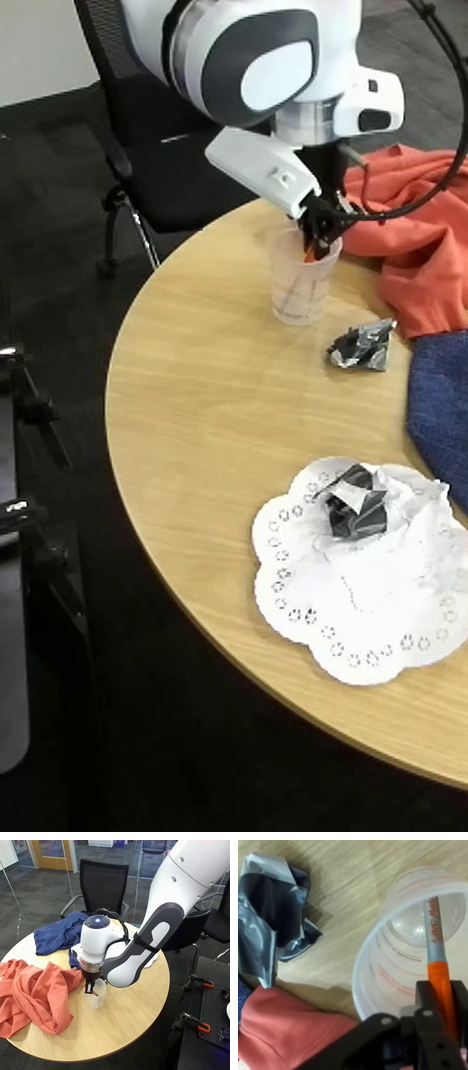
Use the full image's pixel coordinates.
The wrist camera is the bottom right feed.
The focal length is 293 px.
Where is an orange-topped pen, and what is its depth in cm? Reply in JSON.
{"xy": [438, 971], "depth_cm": 16.2}
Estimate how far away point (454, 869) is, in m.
0.21
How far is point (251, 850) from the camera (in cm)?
20.5
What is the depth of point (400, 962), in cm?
21.0
